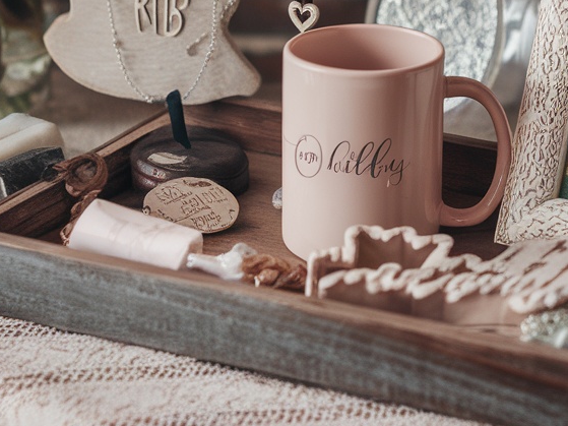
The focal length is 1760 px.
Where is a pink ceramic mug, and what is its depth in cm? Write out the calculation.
Location: (371, 134)
Edge pixels: (338, 243), (381, 24)
Span in the image = √((381 - 338)² + (243 - 24)²) = 223 px
True span ≈ 10.6 cm
Distance from the camera = focal length · true span / span in the image = 1760 · 10.6 / 223 = 83.7 cm
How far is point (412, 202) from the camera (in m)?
0.845
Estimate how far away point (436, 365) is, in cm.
73.5
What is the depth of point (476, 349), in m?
0.728
